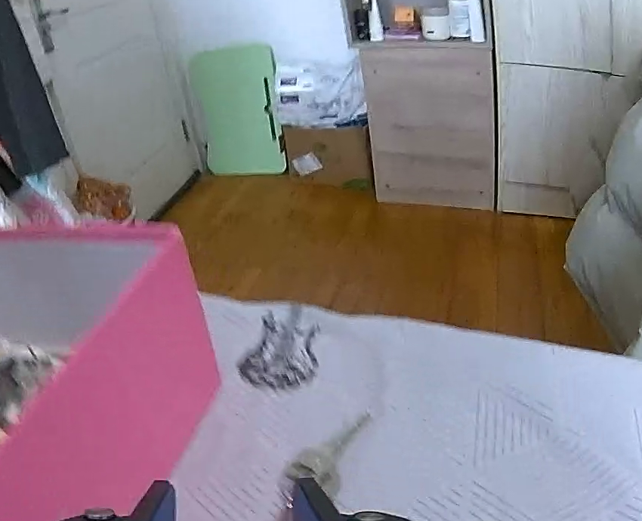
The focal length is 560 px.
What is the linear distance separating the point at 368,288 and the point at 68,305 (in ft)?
4.48

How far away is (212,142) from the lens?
2.51 metres

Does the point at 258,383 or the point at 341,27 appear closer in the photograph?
the point at 258,383

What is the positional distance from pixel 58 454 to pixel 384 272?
1.57 meters

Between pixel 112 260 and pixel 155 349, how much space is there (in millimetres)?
76

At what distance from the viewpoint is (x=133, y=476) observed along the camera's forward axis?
246mm

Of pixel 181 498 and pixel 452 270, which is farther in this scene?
pixel 452 270

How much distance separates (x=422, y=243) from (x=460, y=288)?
27.1 centimetres

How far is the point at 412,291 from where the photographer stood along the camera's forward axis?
5.375 feet

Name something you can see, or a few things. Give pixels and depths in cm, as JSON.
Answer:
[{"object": "green folded table", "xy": [239, 109], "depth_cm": 239.5}, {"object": "white sheet", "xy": [502, 448], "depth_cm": 27.6}, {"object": "wooden floor", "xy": [390, 252], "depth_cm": 182.7}, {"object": "pink box", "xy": [118, 389], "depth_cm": 23.4}]

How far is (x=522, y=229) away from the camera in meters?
1.89

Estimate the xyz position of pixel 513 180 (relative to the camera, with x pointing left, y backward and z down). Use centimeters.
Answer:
(-67.5, -189.3, -29.9)

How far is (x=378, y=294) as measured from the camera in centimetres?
164.0

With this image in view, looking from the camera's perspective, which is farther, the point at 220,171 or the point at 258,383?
the point at 220,171

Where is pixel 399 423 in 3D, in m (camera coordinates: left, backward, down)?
(-0.045, -0.298, 0.087)

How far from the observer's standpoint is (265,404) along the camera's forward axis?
32.0 cm

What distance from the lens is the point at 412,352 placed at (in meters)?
0.34

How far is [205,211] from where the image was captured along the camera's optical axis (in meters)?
2.25
